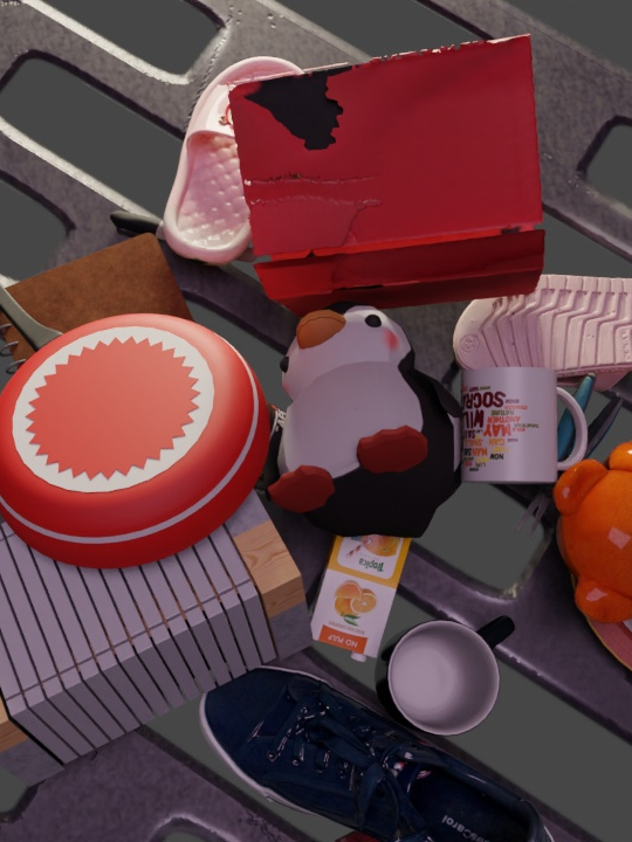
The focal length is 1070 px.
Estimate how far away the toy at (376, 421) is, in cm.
83.1
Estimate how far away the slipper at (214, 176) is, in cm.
96.3
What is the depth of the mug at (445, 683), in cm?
84.6
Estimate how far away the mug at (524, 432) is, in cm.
86.8
